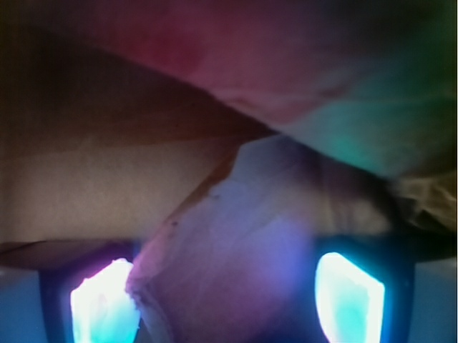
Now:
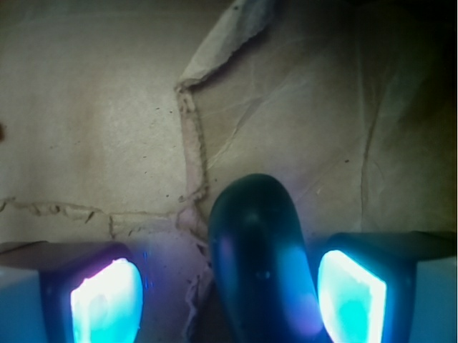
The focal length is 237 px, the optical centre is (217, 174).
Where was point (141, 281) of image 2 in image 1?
out of view
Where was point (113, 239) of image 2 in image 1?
on the gripper
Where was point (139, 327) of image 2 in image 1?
moved
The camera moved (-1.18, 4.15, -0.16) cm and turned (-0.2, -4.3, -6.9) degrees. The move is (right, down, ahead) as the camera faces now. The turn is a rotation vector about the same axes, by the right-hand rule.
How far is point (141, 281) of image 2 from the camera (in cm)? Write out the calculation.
In image 1: out of view, so can't triangulate
Estimated depth ≈ 7.0 cm
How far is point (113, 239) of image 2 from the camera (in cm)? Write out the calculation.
In image 1: it moves with the camera, so can't triangulate
Estimated depth ≈ 6.9 cm
